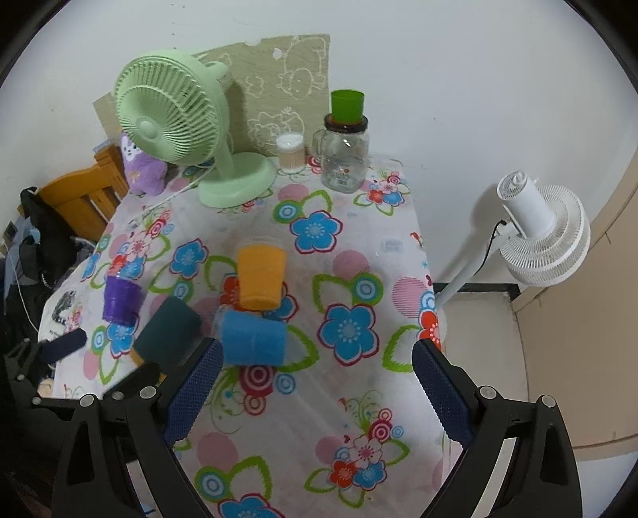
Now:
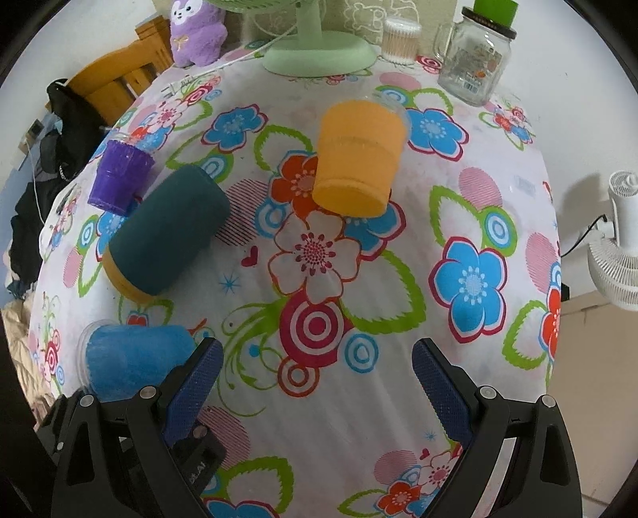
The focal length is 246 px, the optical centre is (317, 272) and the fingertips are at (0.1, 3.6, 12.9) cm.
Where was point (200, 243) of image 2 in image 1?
[186, 341]
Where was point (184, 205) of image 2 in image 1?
[174, 322]
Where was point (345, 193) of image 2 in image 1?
[255, 302]
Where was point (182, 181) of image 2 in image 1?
[169, 308]
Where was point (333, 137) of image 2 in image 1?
[243, 271]
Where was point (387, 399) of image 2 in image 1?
[308, 406]
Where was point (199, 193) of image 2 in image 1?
[180, 314]
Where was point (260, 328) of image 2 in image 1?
[228, 381]
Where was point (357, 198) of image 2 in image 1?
[262, 303]
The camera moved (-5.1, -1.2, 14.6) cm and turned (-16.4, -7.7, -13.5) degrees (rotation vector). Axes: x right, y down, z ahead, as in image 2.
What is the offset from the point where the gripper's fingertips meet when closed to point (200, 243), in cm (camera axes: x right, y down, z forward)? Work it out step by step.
Same point in image 1: (186, 341)
Lens distortion: too large to triangulate
Estimated depth ≈ 16.8 cm
Right of the camera ≈ -8.7 cm
Down from the camera ≈ -2.2 cm
From the fingertips = (right, down, depth) - fingertips = (-8.7, -2.2, 16.8) - (0.1, 3.6, 12.9) = (-8.8, -5.8, 3.9) cm
Between the fingers? no
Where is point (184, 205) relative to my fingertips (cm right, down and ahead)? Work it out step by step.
Same point in image 1: (174, 322)
Lens distortion: too large to triangulate
Estimated depth ≈ 15.0 cm
Right of the camera ≈ -9.3 cm
Down from the camera ≈ -4.7 cm
From the fingertips = (right, down, depth) - fingertips = (-9.3, -4.7, 15.0) - (0.1, 3.6, 12.9) = (-9.4, -8.3, 2.1) cm
Between the fingers? no
